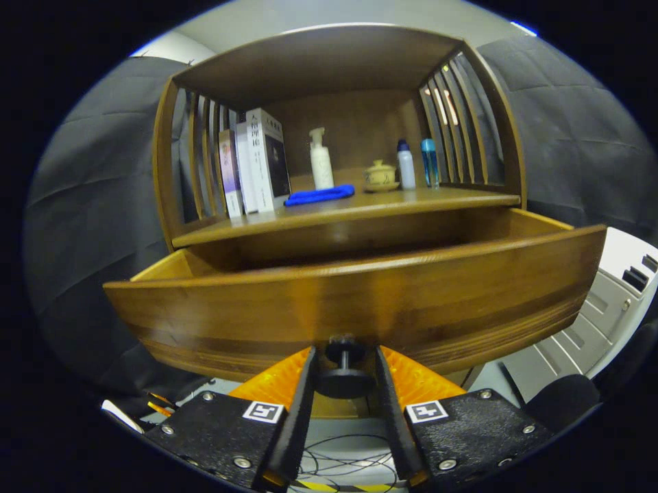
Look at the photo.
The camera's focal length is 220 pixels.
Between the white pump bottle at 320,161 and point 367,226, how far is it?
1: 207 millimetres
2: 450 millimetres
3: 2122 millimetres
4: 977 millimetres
1
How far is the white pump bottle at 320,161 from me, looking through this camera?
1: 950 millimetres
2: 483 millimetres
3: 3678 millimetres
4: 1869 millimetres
2
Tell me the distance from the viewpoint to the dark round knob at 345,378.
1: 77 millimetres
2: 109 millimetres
2
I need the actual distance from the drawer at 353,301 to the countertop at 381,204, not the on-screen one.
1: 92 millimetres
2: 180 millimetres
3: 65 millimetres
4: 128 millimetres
2
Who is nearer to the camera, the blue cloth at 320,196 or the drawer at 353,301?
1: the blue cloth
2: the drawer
2
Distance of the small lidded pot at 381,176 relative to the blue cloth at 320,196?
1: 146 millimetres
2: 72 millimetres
1
